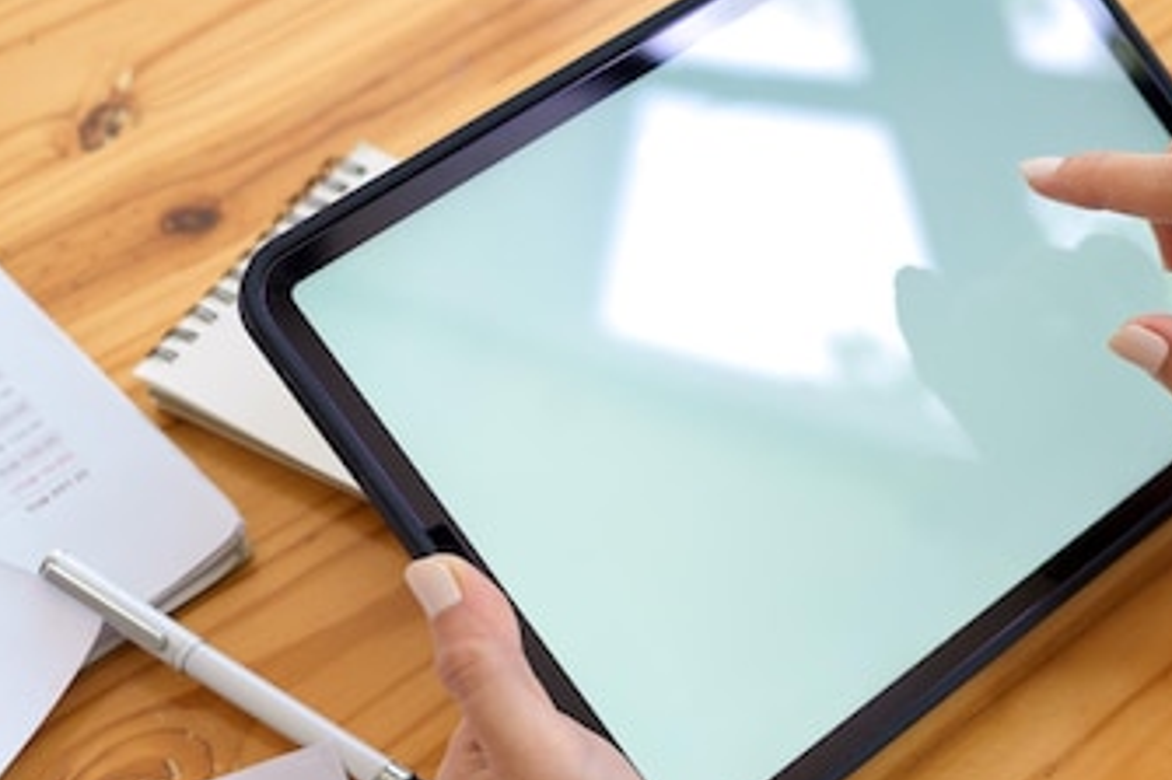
camera depth of the spot at (75, 271):
104.7 cm
the tablet at pixel (778, 341) range from camera:
97.0 cm
distance camera to the white pen:
95.7 cm
camera-to-spiral notebook at pixel (236, 362) distance:
101.3 cm
